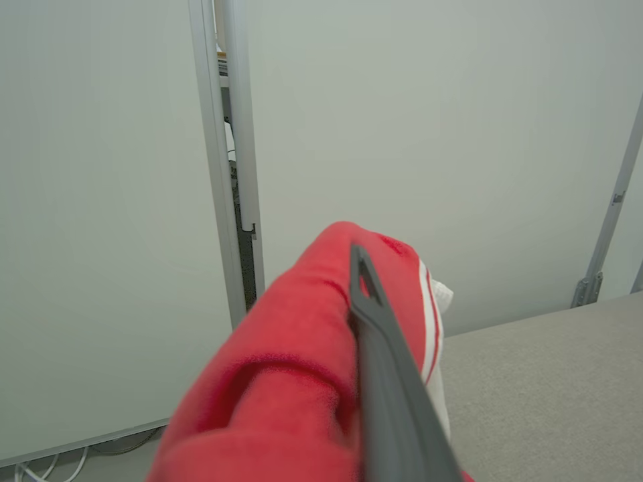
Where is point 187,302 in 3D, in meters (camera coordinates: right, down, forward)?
(-0.255, 0.117, 0.643)

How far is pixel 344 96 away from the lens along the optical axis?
569 mm

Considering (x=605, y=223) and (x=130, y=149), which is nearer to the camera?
(x=130, y=149)

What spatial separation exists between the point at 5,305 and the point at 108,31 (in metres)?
0.459

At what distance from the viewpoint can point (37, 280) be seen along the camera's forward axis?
21.45 inches

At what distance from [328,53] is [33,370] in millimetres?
757

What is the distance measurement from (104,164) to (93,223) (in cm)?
9.9

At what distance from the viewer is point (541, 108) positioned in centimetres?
68.9

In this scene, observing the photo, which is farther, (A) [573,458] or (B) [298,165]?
(B) [298,165]

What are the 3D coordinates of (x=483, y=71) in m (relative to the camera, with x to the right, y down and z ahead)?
(0.320, -0.338, 0.617)

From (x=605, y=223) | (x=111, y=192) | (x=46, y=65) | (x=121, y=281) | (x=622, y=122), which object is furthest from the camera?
(x=605, y=223)

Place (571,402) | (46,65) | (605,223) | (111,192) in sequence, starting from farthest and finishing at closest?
(605,223) → (111,192) → (46,65) → (571,402)

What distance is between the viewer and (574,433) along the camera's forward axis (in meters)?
0.350

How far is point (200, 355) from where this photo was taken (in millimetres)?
697

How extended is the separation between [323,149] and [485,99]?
0.359m

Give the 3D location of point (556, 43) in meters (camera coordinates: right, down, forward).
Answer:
(0.495, -0.420, 0.632)

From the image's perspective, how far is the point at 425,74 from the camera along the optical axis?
0.590 metres

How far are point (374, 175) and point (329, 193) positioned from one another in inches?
3.92

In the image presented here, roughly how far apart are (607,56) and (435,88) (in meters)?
0.477

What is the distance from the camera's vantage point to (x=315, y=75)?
0.543m

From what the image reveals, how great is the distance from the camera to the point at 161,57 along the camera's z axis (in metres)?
0.482

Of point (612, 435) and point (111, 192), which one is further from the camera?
point (111, 192)

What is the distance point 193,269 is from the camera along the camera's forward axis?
2.038ft
